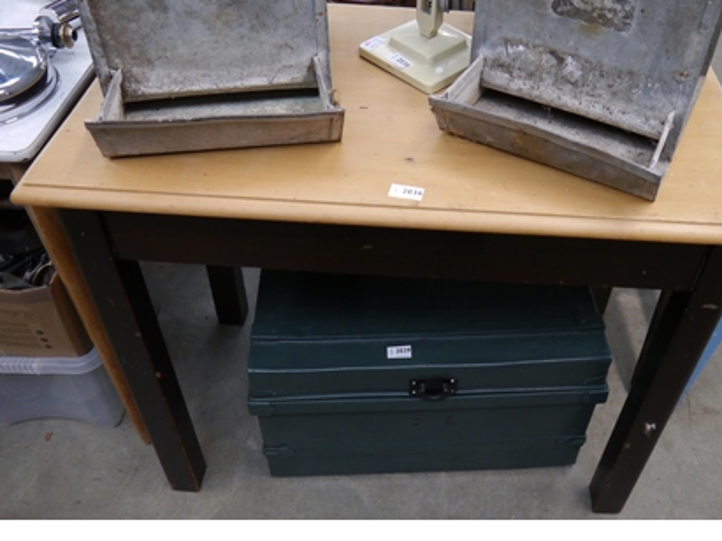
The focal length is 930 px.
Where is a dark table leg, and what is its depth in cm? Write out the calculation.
Position in the image: (136, 348)
Opposite edges: (79, 211), (195, 489)
Span in pixels = sqrt((195 - 79)**2 + (489 - 211)**2) = 301 px
Physical span ~ 46.7 cm
Depth = focal length * physical span / span in pixels = 930 * 46.7 / 301 = 144.3 cm
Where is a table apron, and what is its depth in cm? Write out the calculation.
Position in the image: (403, 250)
Opposite edges: (108, 234), (698, 266)
Span in pixels = sqrt((698 - 108)**2 + (266 - 234)**2) = 591 px
Physical span ~ 81.8 cm
Depth = focal length * physical span / span in pixels = 930 * 81.8 / 591 = 128.7 cm
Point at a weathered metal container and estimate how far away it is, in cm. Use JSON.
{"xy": [592, 50], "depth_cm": 129.6}
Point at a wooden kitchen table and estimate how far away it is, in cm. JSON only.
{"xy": [404, 232], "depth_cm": 126.7}
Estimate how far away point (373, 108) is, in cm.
139.0
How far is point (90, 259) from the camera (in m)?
1.306
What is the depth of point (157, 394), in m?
1.520
